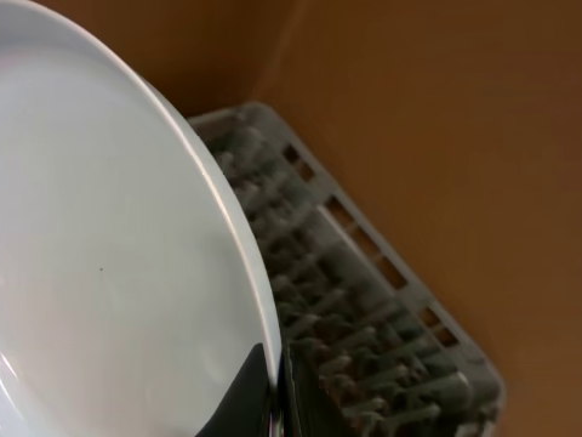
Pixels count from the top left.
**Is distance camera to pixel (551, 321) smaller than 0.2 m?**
No

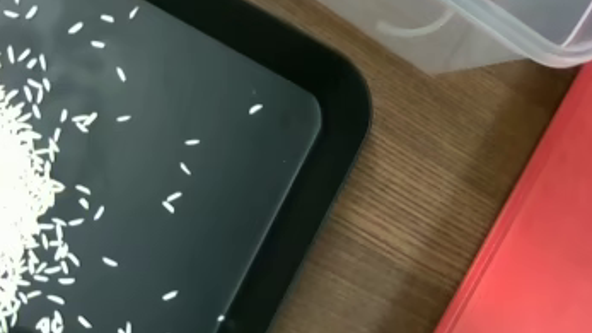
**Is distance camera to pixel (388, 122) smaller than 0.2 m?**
No

